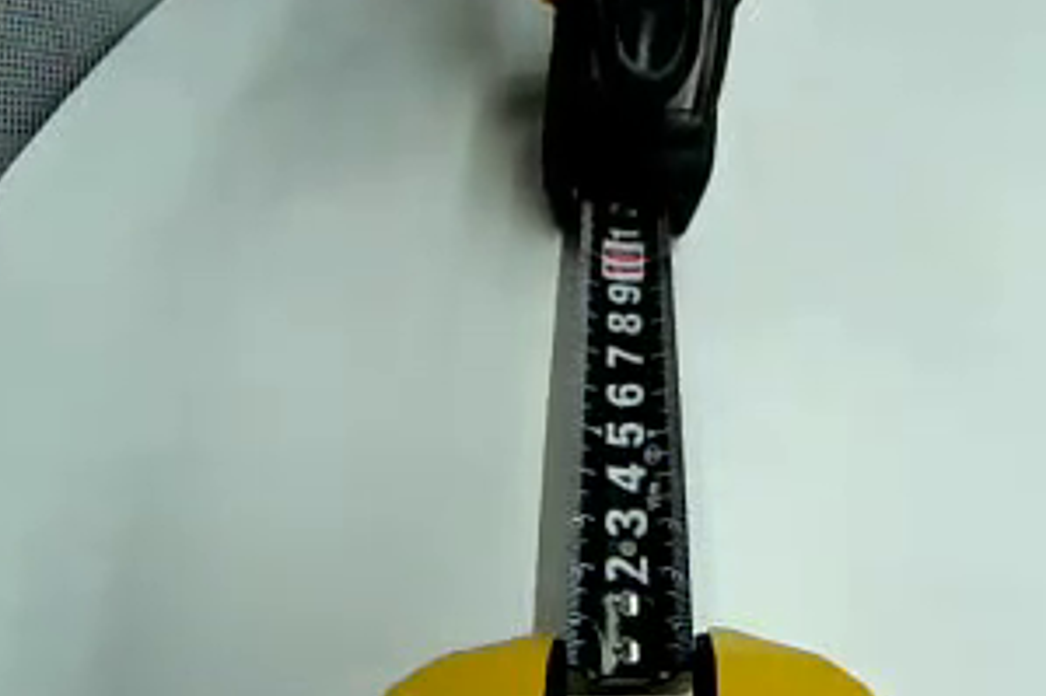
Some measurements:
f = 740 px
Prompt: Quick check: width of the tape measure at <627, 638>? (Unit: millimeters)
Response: about 21 millimeters

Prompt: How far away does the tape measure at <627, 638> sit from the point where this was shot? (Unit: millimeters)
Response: about 120 millimeters

